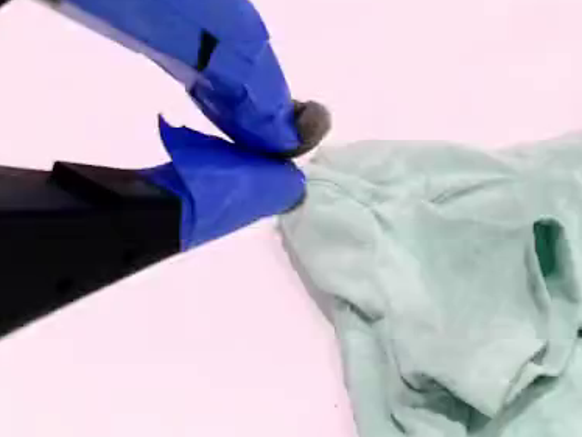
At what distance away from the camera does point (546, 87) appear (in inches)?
10.15

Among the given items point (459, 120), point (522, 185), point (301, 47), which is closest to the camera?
point (522, 185)

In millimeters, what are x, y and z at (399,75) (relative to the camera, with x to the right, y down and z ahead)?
(53, -78, 320)

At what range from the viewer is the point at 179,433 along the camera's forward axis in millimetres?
240

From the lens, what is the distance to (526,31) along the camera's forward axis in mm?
290

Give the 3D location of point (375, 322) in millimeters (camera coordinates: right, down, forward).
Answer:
(26, 35, 207)

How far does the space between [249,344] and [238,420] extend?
3.2cm

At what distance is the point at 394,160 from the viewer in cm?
23.8

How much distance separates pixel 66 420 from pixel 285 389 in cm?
9.6

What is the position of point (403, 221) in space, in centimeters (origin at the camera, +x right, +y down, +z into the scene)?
(3.8, 0.1, 22.3)

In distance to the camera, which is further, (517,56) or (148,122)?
(148,122)

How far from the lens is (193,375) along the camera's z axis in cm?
25.8

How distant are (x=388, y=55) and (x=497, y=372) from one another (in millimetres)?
218

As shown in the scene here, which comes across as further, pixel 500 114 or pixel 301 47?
pixel 301 47

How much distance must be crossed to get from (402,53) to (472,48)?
4.1 centimetres

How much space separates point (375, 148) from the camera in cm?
24.6

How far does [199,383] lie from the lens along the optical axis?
0.25m

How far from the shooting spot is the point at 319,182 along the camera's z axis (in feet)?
0.82

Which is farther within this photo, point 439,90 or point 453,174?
point 439,90

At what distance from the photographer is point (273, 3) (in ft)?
1.52

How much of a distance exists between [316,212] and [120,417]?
0.355ft

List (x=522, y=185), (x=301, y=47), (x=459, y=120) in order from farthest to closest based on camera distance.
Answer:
(x=301, y=47) > (x=459, y=120) > (x=522, y=185)
